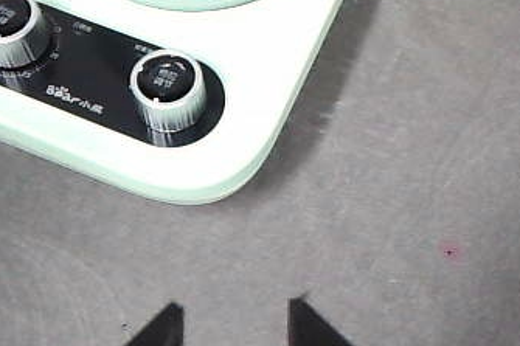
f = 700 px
### Would you mind estimating how wide the knob at 166,78 is, in cm?
3.2 centimeters

